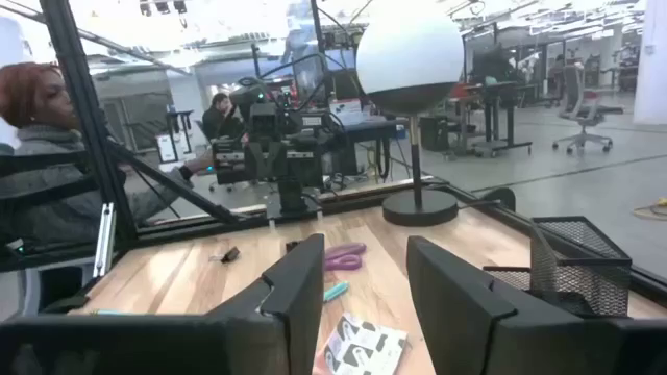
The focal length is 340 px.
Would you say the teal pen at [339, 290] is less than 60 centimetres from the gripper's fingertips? Yes.
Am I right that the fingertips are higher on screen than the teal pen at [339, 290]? Yes.
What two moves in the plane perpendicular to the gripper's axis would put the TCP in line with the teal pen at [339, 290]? Left by 0.6 centimetres; down by 23.4 centimetres.
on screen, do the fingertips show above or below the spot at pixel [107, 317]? Above.
